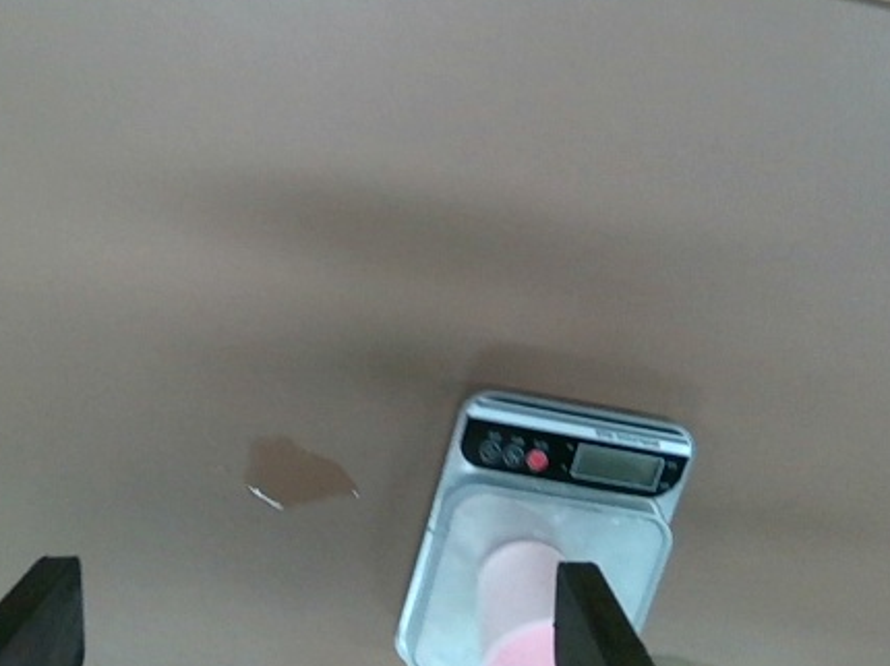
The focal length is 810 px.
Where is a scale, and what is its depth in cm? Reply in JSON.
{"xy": [584, 482], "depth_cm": 48.2}
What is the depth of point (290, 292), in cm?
46.1
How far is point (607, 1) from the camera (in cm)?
41.8
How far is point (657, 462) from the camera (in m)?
0.479
